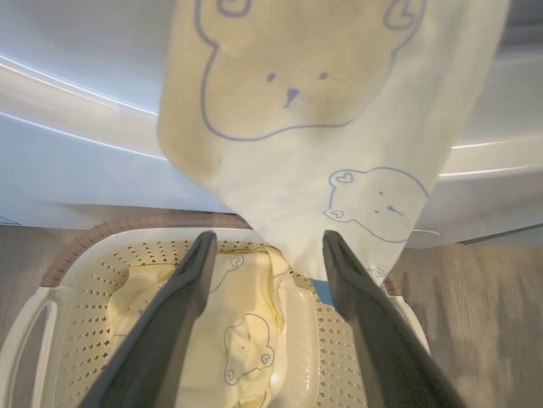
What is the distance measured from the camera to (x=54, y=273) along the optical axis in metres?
0.20

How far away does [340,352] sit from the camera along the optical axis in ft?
0.94

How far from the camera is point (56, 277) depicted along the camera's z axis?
0.668ft

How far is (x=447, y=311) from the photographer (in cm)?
44.9

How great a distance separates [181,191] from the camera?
19.5 centimetres

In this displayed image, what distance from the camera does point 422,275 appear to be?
453 mm

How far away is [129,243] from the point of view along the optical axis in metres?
0.24

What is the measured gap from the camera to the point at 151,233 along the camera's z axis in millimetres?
235

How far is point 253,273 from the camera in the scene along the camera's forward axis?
11.19 inches
